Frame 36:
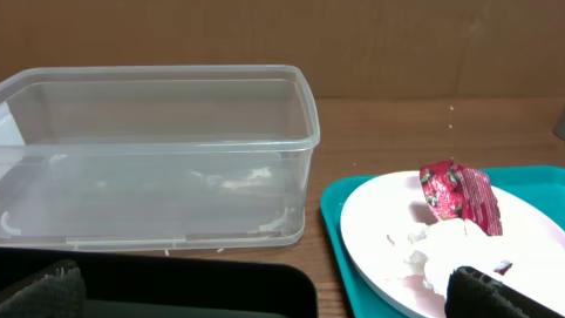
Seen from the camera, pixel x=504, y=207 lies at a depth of 0.37 m.
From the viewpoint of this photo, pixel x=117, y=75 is 0.42 m away.
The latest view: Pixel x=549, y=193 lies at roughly 0.41 m from the camera.
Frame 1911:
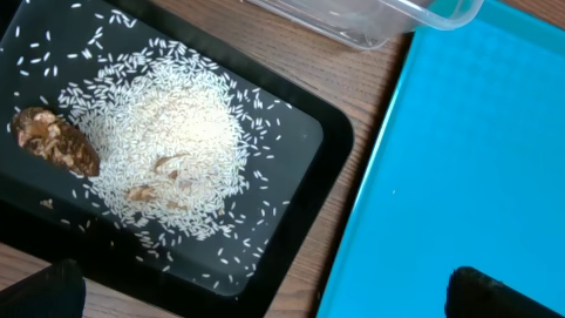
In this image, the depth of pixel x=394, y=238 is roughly 0.34 m.
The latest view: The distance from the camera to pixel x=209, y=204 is 0.30 m.
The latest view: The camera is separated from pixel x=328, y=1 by 0.28 m.
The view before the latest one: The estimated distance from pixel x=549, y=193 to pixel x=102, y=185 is 0.44 m.
